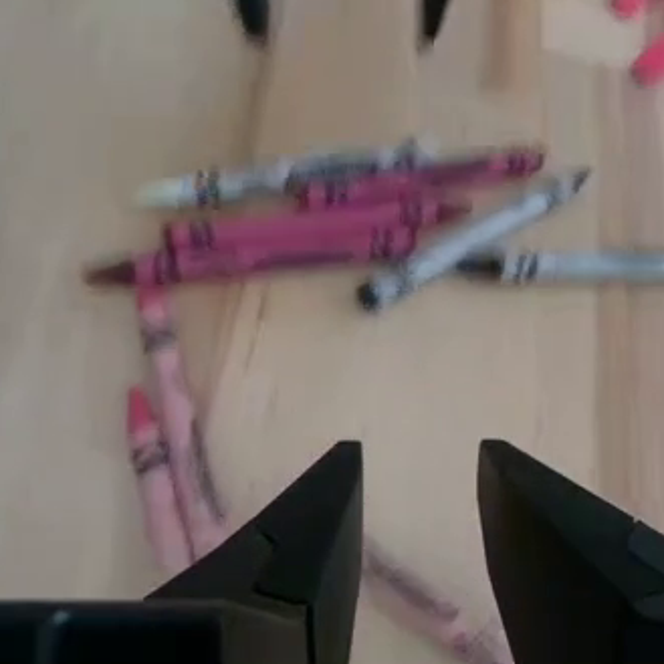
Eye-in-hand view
**To get the silvery-grey crayon near (475, 237) centred in the shot as soon as possible, should the camera turn left or right?**
right

**If you rotated this photo by 180 degrees, would the pinkish-red crayon near (416, 208) be the lower of the two, compared with the pink crayon near (164, 527)?**
yes

**Say the pink crayon near (164, 527) is blown leftward. Does it drift toward the middle or the edge of the image?**
the edge

**To centre the pink crayon near (164, 527) by trimming the frame, which side should I trim, left or right?**
right

